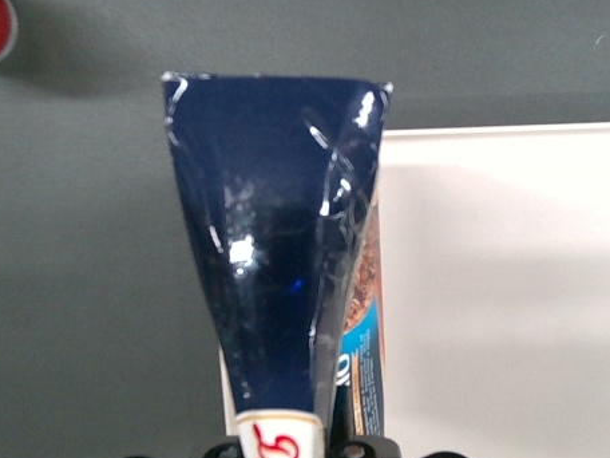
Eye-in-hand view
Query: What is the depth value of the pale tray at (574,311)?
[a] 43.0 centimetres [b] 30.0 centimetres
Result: b
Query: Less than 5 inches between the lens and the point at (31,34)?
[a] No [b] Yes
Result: a
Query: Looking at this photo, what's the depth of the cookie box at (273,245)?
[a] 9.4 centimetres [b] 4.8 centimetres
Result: a
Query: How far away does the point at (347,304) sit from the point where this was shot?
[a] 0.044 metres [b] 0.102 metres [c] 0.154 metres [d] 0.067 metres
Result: b
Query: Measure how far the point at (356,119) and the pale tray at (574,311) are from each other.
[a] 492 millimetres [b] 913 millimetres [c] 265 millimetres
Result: c
